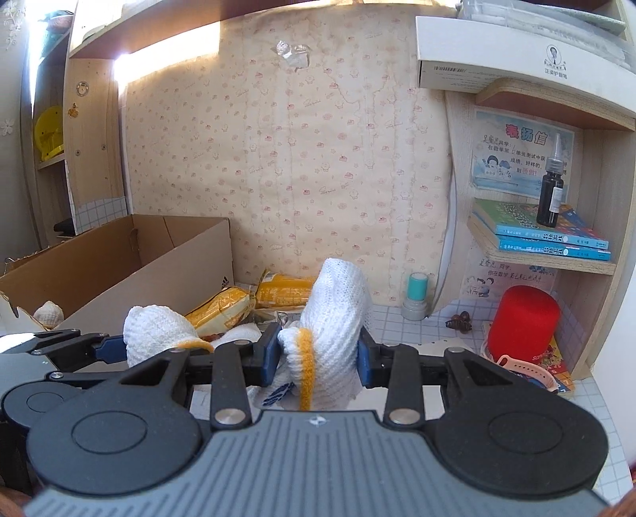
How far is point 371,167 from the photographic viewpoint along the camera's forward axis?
0.36 m

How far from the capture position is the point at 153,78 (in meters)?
0.39

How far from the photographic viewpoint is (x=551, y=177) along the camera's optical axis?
0.684 feet

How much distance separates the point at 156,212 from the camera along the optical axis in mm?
493

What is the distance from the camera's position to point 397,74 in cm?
29.8

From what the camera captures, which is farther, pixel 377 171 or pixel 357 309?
pixel 377 171

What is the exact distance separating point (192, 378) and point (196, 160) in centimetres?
42.4

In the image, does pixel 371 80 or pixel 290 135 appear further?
pixel 290 135

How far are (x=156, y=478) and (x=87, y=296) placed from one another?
49.5 centimetres

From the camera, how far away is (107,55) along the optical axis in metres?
0.34

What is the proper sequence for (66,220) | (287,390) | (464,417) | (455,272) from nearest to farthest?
(464,417) → (287,390) → (455,272) → (66,220)

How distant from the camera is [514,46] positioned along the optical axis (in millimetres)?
139

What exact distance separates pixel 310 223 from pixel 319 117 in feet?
0.48

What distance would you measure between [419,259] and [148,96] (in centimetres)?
52.8

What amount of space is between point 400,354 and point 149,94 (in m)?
0.56

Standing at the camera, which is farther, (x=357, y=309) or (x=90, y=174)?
(x=90, y=174)

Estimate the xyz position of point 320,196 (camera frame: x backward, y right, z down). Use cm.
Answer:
(-39.1, 0.2, -8.4)

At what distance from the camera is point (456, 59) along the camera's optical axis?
6.30 inches

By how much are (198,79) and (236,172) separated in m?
0.17

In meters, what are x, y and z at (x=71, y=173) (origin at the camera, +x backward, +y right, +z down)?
(-0.368, -0.434, -0.150)

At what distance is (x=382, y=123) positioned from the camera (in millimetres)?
329

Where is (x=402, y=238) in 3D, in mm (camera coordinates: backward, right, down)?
(-381, 110, -28)

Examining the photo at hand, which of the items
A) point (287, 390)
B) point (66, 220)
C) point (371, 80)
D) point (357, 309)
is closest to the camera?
point (287, 390)
